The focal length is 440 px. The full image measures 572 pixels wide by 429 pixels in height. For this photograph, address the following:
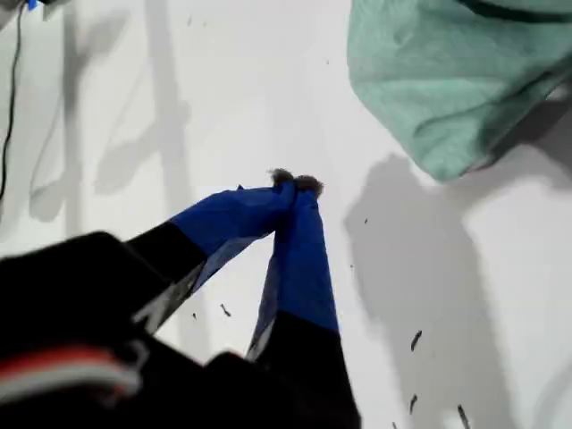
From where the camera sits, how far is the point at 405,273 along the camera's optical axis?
23.4cm

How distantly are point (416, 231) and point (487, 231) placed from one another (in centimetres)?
3.4

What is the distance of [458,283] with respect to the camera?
0.221m

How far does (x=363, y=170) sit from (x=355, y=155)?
0.033 feet

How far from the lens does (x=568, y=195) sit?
7.78 inches

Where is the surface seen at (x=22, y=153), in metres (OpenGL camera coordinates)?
(-0.258, 0.061, -0.439)

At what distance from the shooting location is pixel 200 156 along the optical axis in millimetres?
307

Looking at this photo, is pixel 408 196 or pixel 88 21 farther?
pixel 88 21

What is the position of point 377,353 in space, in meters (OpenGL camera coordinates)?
(0.052, -0.077, -0.242)

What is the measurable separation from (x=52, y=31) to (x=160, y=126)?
18.8 centimetres

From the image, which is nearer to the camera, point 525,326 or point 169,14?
point 525,326

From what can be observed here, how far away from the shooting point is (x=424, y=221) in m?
0.229

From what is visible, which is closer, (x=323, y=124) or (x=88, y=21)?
(x=323, y=124)

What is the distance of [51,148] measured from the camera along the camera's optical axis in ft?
1.344

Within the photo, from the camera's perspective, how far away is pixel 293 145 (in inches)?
10.56

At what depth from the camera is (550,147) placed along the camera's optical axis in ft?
0.660

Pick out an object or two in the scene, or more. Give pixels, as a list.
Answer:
- tshirt (447, 80)

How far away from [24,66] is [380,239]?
1.341 ft
